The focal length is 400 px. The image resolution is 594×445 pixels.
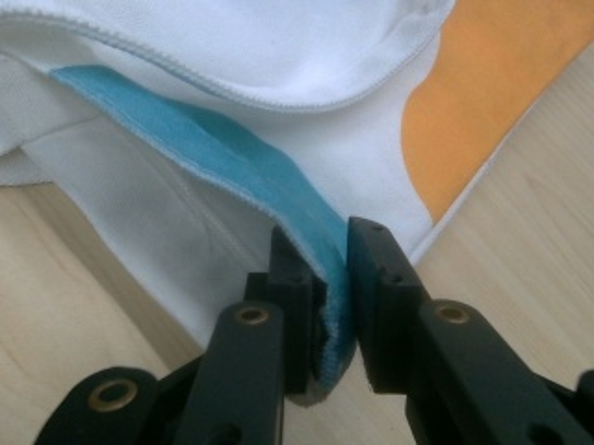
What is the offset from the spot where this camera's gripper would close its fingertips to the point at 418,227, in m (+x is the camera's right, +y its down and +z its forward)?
(0.043, -0.005, 0.053)

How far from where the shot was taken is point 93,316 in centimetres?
11.6

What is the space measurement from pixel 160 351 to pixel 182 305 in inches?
0.69

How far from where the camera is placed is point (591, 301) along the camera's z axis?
0.197 m

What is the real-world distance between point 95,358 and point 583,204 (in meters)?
0.246

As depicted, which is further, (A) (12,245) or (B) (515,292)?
(B) (515,292)

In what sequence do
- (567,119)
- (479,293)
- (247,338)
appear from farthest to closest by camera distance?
(567,119)
(479,293)
(247,338)

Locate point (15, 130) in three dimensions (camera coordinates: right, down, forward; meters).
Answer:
(-0.069, -0.023, 0.097)

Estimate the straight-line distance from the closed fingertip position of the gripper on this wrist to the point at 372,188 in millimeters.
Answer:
60

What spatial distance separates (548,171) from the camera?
22.1 cm

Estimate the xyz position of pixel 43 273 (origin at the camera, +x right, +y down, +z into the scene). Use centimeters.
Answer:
(-7.3, 1.5, 11.5)

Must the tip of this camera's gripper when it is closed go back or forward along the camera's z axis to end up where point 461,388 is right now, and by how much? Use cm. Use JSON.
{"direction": "back", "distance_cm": 5.9}

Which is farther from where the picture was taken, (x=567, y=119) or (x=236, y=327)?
(x=567, y=119)

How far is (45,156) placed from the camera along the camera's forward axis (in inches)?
3.95

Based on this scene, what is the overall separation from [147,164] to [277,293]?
0.198 ft

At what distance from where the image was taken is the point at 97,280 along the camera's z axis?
11.5cm

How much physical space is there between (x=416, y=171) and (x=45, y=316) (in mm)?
145

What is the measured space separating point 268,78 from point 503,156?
0.429 ft

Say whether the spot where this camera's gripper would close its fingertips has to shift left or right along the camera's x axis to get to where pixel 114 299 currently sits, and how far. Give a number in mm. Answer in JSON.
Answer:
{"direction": "left", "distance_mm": 61}

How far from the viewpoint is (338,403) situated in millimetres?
135

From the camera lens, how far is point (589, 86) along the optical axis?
27.2 centimetres

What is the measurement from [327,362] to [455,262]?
109 millimetres

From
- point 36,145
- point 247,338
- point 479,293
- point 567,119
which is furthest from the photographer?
point 567,119

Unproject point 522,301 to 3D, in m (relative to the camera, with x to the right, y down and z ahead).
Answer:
(0.100, 0.035, 0.179)

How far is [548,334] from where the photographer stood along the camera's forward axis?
0.178 metres

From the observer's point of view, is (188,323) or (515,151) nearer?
(188,323)

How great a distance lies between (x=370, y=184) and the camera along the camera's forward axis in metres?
0.164
